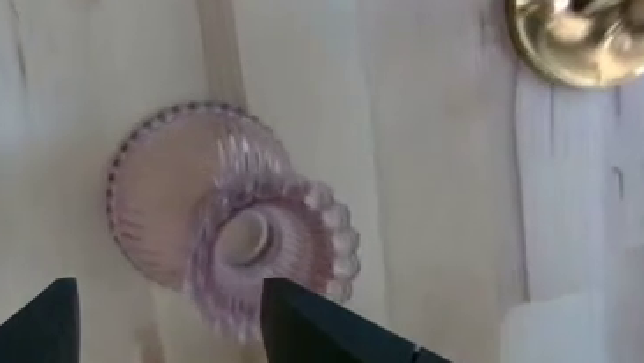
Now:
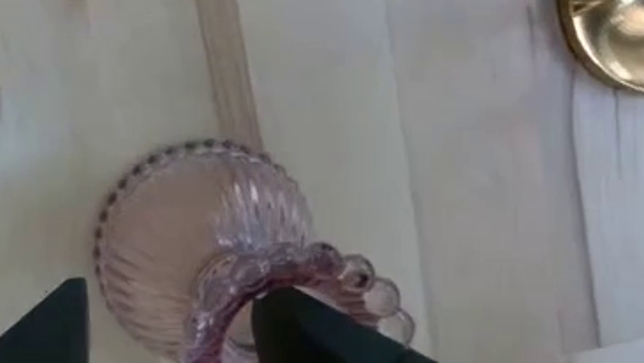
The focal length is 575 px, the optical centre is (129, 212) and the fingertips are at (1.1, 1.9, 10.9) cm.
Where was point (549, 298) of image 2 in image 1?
[489, 259]
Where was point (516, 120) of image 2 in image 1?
[466, 107]
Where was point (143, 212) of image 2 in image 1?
[152, 158]
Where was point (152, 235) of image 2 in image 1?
[158, 177]
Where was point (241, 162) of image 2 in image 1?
[236, 120]
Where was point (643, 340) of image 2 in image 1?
[567, 297]
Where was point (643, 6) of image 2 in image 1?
[571, 14]
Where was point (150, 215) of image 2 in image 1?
[157, 161]
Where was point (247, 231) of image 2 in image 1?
[238, 175]
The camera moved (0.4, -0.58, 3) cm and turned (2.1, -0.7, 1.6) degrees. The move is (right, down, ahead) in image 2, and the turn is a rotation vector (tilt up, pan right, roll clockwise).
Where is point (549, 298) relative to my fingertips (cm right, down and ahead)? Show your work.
Same point in image 1: (489, 259)
Lens distortion: small
Without the rotation = (489, 259) rotated by (-2.1, 0.7, -1.6) degrees = (502, 270)
Disparity in x = 502 - 549 = -47 px
Pixels from centre = 502 - 129 = 373 px
Depth = (focal length * move right - pixels from centre * move ahead) / disparity = (575 * 0.4 - 373 * 3) / (-47) = (230 - 1119) / (-47) = -889 / (-47) = 18.9 cm
Right of the camera: about 14.0 cm
Down from the camera: about 2.9 cm
From the fingertips = (right, down, depth) - fingertips = (14.0, 2.9, 18.9) - (1.1, 1.9, 10.9) = (12.9, 1.0, 8.0) cm
Is that point where the fingertips would close? no
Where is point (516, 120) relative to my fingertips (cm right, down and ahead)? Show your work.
Same point in image 1: (466, 107)
Lens distortion: small
Without the rotation = (466, 107) rotated by (-2.1, 0.7, -1.6) degrees = (471, 119)
Disparity in x = 471 - 516 = -45 px
Pixels from centre = 471 - 129 = 342 px
Depth = (focal length * move right - pixels from centre * move ahead) / disparity = (575 * 0.4 - 342 * 3) / (-45) = (230 - 1026) / (-45) = -796 / (-45) = 17.7 cm
Right of the camera = (x - centre x) * depth / focal length = (516 - 129) * 17.7 / 575 = 11.9 cm
Down from the camera = (y - centre y) * depth / focal length = (120 - 212) * 17.7 / 575 = -2.8 cm
From the fingertips = (right, down, depth) - fingertips = (11.9, -2.8, 17.7) - (1.1, 1.9, 10.9) = (10.8, -4.7, 6.8) cm
Is that point where the fingertips would close? no
